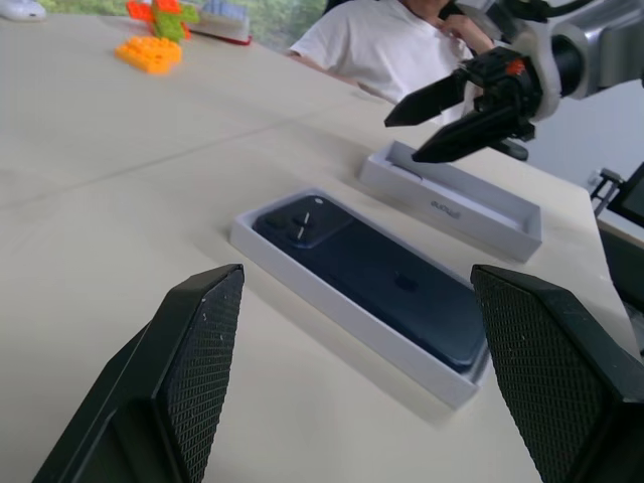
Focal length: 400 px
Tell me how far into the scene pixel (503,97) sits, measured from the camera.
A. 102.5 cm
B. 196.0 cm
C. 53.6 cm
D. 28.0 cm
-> D
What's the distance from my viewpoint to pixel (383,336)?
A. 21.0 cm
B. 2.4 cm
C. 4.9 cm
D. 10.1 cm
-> A
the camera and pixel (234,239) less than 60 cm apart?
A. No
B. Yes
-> B
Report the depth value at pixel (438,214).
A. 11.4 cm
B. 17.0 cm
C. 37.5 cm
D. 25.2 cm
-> C
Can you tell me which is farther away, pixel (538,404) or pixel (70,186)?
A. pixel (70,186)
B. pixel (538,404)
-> A
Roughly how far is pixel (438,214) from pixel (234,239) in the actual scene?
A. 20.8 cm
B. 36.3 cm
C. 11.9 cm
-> A
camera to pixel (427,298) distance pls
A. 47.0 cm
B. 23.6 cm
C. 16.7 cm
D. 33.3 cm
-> B
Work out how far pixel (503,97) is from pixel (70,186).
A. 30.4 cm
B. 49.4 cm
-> A
